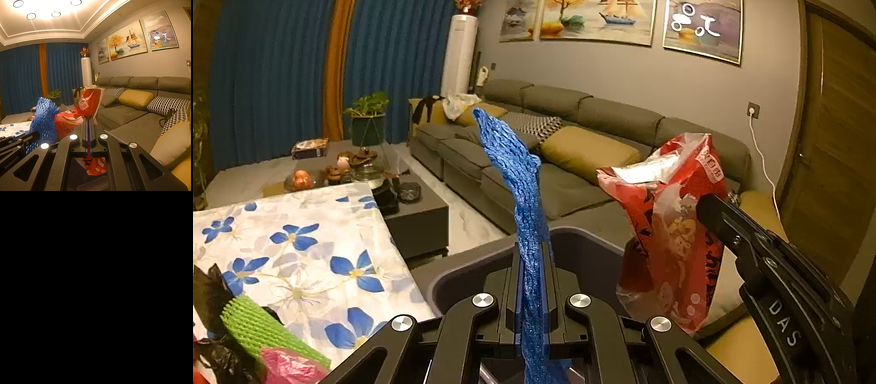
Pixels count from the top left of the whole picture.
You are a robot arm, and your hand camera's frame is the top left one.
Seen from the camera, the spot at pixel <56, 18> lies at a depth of 1772 mm.
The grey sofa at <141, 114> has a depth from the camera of 1202 mm.
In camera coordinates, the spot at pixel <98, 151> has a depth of 67 mm.
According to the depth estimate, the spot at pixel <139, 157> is 53 mm from the camera.
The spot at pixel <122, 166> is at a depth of 47 mm.
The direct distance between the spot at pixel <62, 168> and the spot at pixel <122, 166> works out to 39 mm.
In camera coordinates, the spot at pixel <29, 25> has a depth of 1591 mm.
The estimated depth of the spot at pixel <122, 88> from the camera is 1963 mm.
